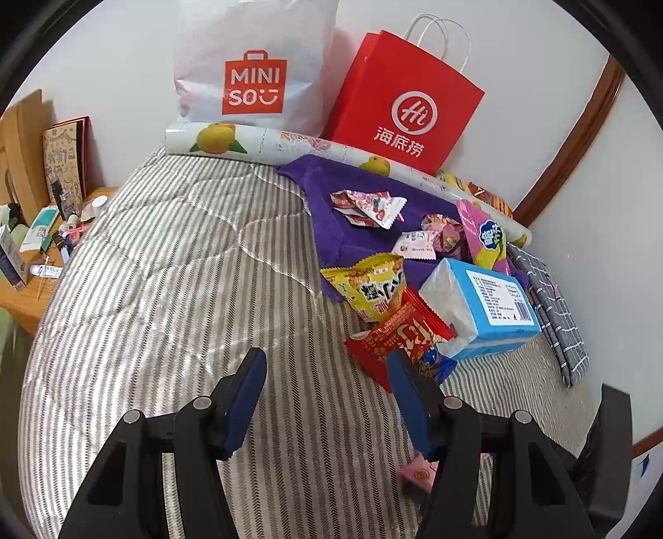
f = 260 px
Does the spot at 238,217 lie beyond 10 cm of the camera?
Yes.
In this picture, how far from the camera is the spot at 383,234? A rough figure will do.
Somewhere near 31 cm.
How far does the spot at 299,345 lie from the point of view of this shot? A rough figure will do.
Estimated at 19 cm.
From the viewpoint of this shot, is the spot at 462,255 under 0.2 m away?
No.
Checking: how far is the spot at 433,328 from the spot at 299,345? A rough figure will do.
It's about 10 cm.
